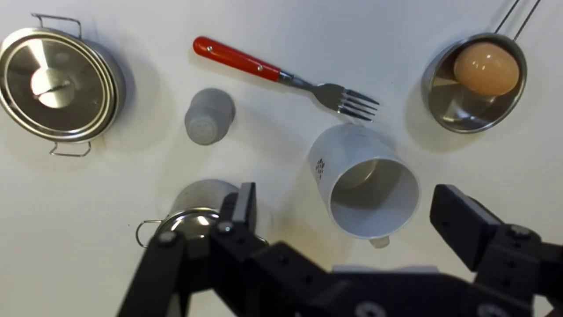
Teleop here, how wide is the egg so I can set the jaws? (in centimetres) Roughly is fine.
6 cm.
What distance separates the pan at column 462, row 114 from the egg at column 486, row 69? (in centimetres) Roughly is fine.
6 cm.
